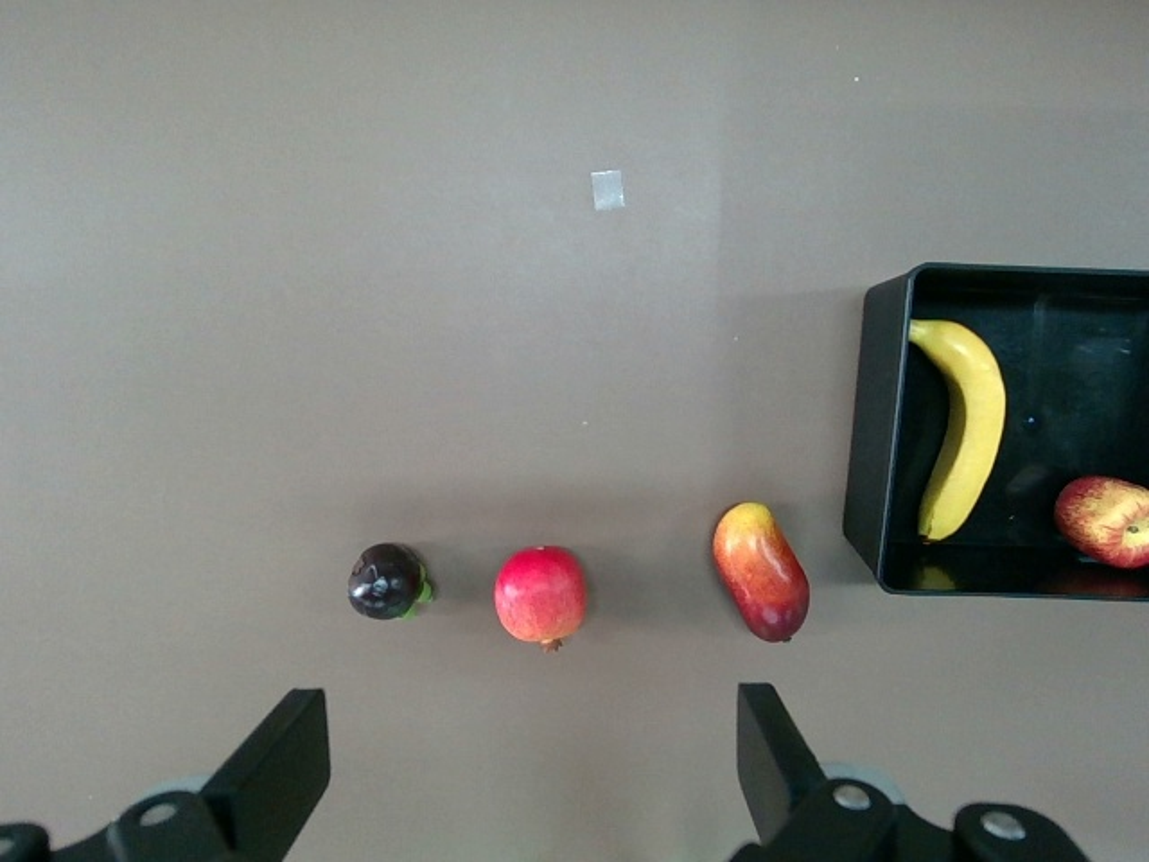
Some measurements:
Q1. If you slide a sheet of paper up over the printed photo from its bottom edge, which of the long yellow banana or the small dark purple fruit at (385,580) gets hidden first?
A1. the small dark purple fruit

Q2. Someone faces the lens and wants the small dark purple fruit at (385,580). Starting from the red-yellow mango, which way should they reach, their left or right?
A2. right

